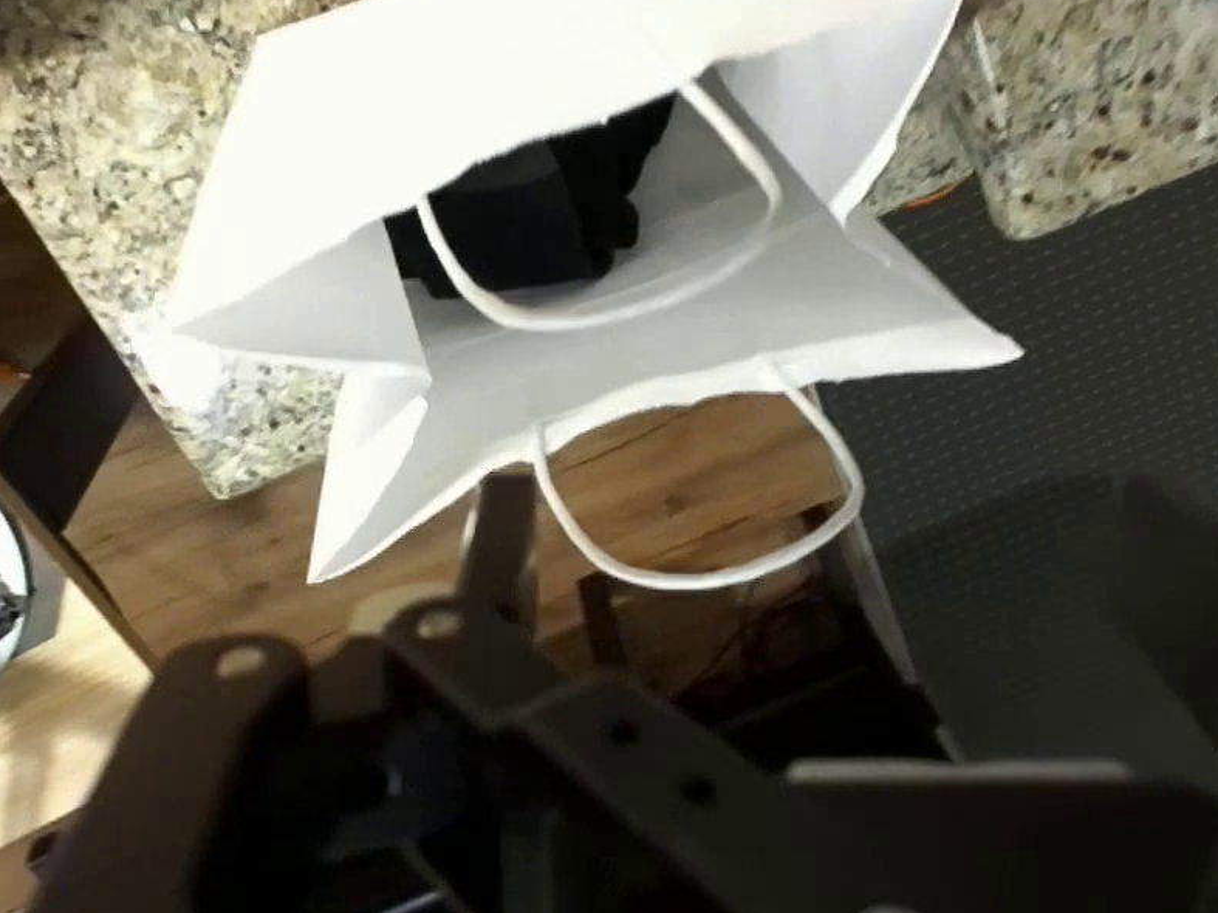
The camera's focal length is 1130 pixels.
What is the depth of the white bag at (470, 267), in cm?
34.7
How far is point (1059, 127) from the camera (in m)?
0.55
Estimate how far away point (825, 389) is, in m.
1.71
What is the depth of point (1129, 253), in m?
1.69
